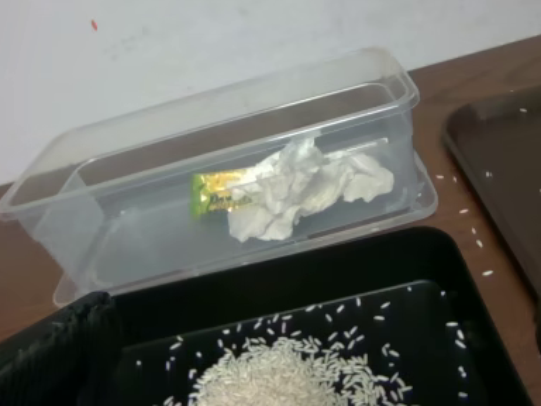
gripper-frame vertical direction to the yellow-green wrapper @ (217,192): Down.
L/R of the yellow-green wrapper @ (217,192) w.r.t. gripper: Left.
